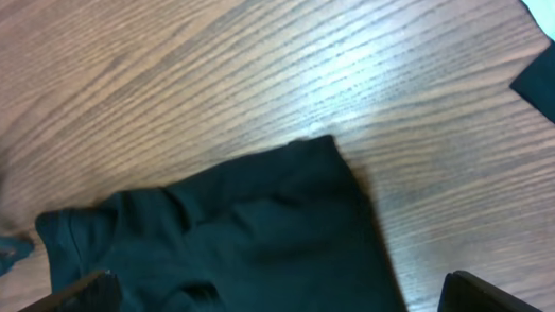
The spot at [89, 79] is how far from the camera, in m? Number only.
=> 0.332
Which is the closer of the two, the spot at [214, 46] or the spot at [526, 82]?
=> spot at [526, 82]
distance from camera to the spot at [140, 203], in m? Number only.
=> 0.298
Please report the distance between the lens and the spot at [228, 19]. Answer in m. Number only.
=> 0.288
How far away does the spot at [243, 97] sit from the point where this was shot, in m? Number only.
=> 0.294
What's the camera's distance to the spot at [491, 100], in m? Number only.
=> 0.245
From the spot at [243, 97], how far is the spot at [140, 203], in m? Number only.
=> 0.128
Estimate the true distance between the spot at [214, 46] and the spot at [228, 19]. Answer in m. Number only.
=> 0.025
